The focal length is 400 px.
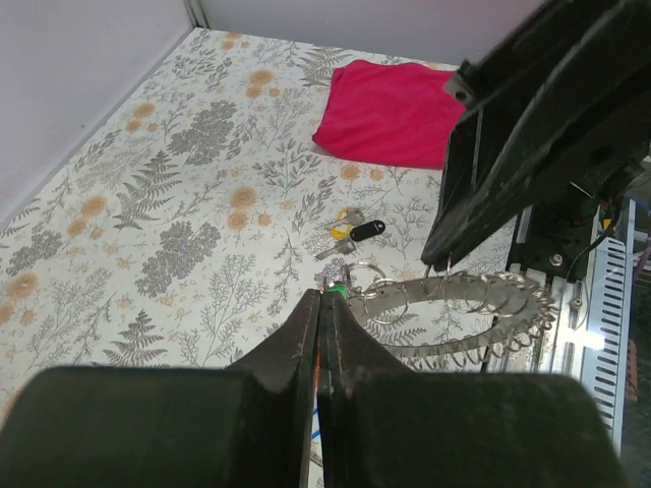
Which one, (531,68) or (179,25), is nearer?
(531,68)

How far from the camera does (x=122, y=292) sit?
51.6cm

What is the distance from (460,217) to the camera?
0.570 ft

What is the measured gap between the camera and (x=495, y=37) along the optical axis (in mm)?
658

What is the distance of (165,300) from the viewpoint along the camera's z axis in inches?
19.84

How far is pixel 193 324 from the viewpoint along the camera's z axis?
1.581 feet

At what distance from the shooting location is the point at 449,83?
0.203 meters

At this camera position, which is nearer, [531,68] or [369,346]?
[369,346]

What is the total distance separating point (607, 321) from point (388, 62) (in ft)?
1.755

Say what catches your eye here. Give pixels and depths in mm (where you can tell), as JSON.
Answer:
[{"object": "keyring", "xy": [382, 301]}, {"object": "black key", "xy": [368, 230], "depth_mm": 520}, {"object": "yellow key", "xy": [342, 230], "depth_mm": 529}, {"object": "red cloth", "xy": [392, 98], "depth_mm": 630}]

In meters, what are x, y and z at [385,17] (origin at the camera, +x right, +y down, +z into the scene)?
(0.103, -0.417, 0.706)

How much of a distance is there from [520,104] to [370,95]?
1.623ft

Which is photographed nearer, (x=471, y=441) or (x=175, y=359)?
(x=471, y=441)

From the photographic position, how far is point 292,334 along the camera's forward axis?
97 mm

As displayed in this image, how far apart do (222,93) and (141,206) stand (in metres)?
0.265

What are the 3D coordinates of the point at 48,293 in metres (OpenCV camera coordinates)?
(-0.378, 0.059, 0.528)

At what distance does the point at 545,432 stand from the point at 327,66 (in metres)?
0.771

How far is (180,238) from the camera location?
0.552 meters
